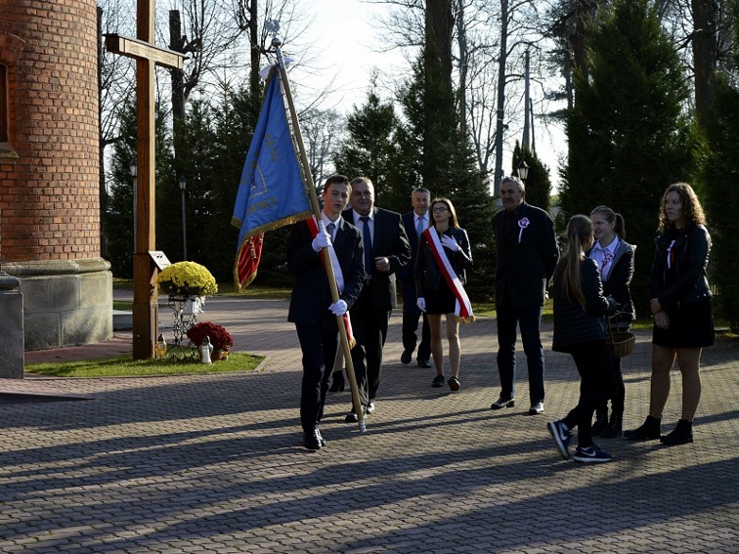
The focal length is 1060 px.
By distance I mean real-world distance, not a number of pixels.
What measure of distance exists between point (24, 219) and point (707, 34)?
16.9m

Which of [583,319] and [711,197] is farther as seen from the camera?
[711,197]

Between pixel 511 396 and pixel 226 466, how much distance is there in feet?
11.2

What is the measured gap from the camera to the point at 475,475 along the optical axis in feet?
23.1

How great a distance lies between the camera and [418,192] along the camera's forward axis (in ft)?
40.5

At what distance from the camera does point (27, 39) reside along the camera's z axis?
14.2 m

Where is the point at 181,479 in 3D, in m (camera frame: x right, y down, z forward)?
(-1.21, 1.31, 6.83)

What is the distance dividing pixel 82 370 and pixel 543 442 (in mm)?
6158

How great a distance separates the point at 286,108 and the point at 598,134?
14.6m

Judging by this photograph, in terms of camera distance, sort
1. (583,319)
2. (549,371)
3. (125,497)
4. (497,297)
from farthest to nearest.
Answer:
(549,371) > (497,297) > (583,319) > (125,497)

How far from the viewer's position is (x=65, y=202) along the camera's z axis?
1474 cm

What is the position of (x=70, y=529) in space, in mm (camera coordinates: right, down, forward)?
(-1593, 1345, 5648)

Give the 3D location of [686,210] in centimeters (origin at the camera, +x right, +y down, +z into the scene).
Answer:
(240, -50, 803)

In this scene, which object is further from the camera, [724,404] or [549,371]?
[549,371]

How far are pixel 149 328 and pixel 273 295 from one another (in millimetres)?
17227

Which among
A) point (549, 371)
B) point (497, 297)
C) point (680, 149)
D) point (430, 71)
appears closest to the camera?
point (497, 297)

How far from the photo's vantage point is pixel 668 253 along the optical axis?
8.12 metres

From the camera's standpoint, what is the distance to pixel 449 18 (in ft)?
97.8

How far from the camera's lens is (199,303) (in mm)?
13447

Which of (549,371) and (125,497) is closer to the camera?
(125,497)

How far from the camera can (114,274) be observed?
130 feet

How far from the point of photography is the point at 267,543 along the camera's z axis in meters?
5.42

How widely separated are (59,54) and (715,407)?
982 cm
